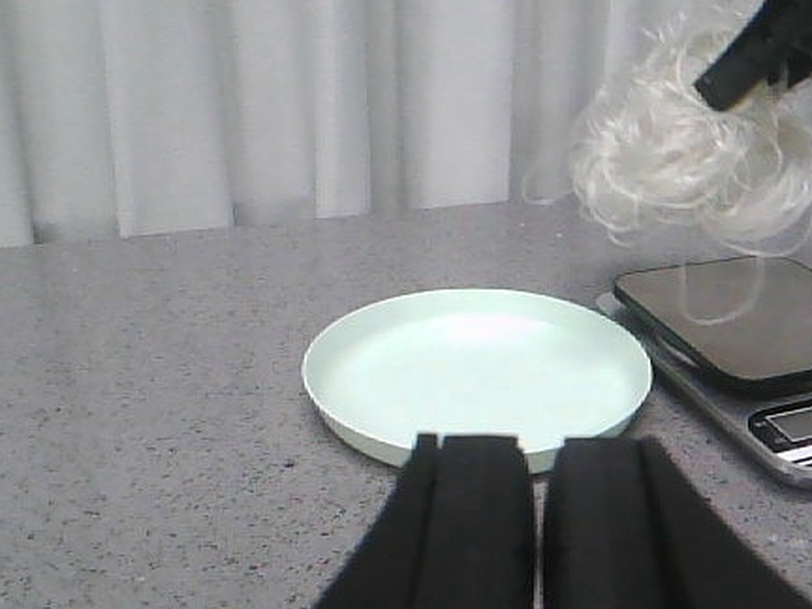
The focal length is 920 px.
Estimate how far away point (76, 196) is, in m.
0.686
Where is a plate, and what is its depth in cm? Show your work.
Position in the image: (453, 361)
Endpoints: (303, 369), (650, 388)
Size in pixels = √((650 - 303)² + (388 - 369)²) = 348 px
True size ≈ 18.1 cm
Depth = focal length · true size / size in pixels = 920 · 18.1 / 348 = 47.9 cm
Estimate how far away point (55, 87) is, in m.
0.652
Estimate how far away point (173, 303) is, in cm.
59.4
